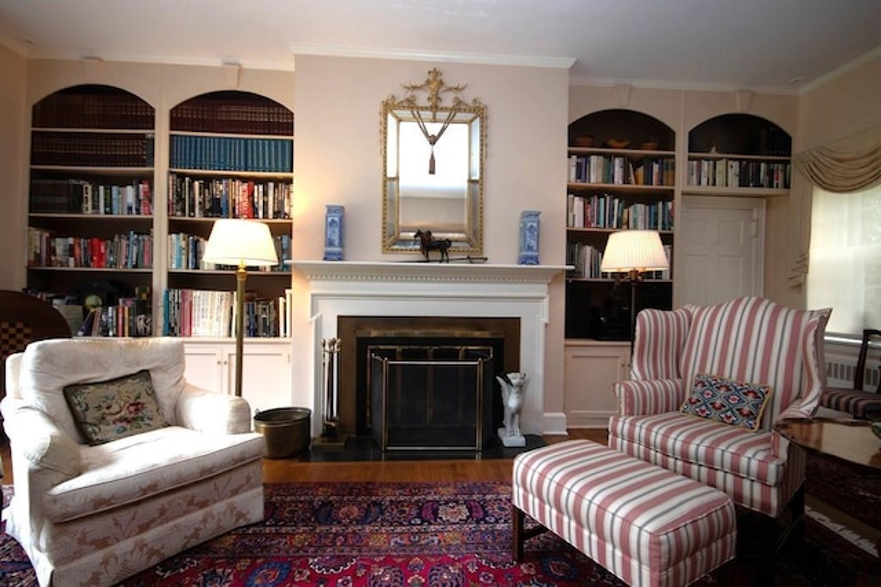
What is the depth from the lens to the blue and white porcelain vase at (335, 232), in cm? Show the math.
Opposite edges: (334, 204), (333, 260)
True size across the line of sight ≈ 38.0 cm
Size in pixels = sqrt((334 - 333)^2 + (260 - 204)^2) = 56 px
Focal length ≈ 430 px
Depth = focal length * true size / size in pixels = 430 * 38.0 / 56 = 291.8 cm
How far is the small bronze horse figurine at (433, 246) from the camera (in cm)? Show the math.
Opposite edges: (419, 244), (451, 244)
True size across the line of sight ≈ 22.3 cm
Size in pixels = 451 - 419 = 32 px
Depth = focal length * true size / size in pixels = 430 * 22.3 / 32 = 299.7 cm
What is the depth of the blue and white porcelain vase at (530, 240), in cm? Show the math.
Opposite edges: (530, 210), (528, 265)
True size across the line of sight ≈ 38.5 cm
Size in pixels = sqrt((530 - 528)^2 + (265 - 210)^2) = 55 px
Depth = focal length * true size / size in pixels = 430 * 38.5 / 55 = 301.0 cm
